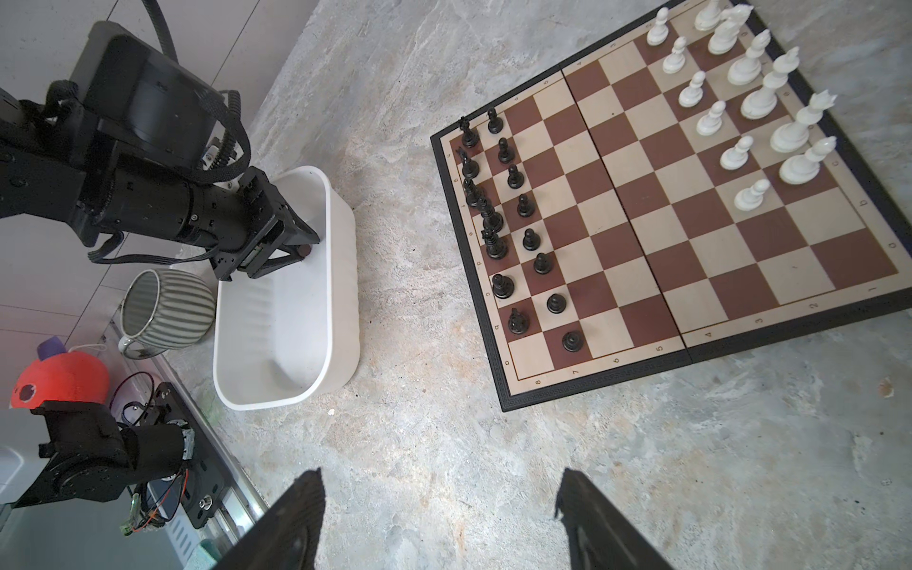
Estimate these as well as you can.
* **the dark square at (771,234) left/right from fingers:** Right: 244 mm.
* **lateral correction for the black pawn at (501,283):** Right: 57 mm.
* **the black pawn at (501,283) approach-axis distance ahead of gripper:** 192 mm.
* **end effector approach offset of the white tub at (286,317):** 306 mm.
* **gripper tip distance to the board at (688,280):** 255 mm.
* **the white tub at (286,317) lateral offset from the jaws:** Left: 194 mm.
